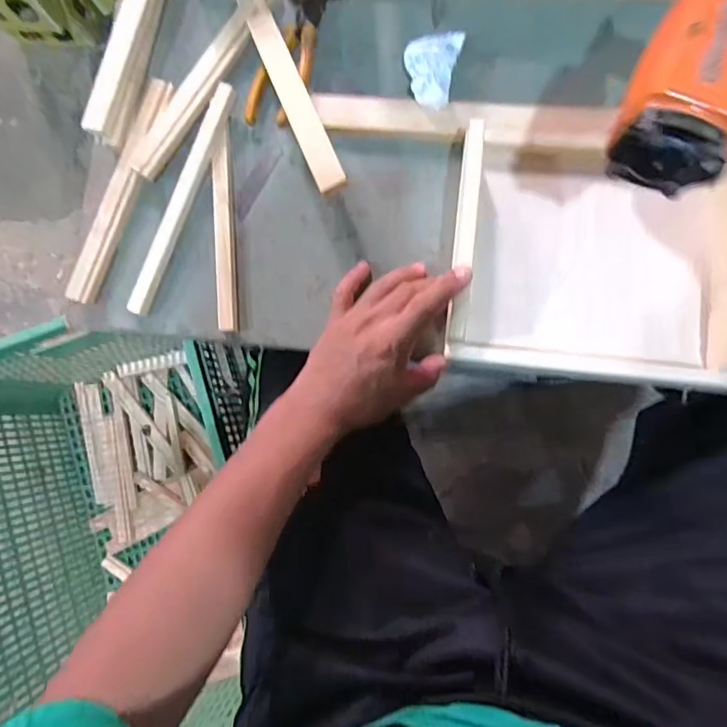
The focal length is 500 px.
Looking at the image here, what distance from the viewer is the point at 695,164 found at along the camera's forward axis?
0.268 metres

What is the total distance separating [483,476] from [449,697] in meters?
0.552

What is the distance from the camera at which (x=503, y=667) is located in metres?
0.369

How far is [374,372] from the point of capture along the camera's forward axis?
0.390 m

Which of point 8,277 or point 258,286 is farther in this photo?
point 8,277

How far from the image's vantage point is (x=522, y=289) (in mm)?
446

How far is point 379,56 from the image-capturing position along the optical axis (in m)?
0.480

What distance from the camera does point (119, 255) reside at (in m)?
0.479

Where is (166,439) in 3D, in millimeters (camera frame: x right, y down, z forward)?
(-362, 139, 920)

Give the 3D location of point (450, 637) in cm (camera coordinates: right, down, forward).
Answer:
(6.8, 21.3, 39.0)

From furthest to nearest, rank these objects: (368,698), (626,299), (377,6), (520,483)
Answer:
(520,483) > (377,6) > (626,299) > (368,698)

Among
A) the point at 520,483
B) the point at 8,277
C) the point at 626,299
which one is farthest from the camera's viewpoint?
the point at 8,277

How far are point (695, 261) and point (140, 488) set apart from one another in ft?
2.978

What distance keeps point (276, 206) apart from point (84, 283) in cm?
19.6

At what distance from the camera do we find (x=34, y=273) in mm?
1003

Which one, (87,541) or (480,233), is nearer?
(480,233)

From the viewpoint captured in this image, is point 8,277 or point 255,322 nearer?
point 255,322

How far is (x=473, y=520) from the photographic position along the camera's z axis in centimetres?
88.5

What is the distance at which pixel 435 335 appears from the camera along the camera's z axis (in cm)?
45.0

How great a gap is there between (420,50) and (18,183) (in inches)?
40.30

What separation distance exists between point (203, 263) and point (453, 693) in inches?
16.26

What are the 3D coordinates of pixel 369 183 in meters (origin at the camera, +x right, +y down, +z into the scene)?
(0.005, -0.172, 0.475)

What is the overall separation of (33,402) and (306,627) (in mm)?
736
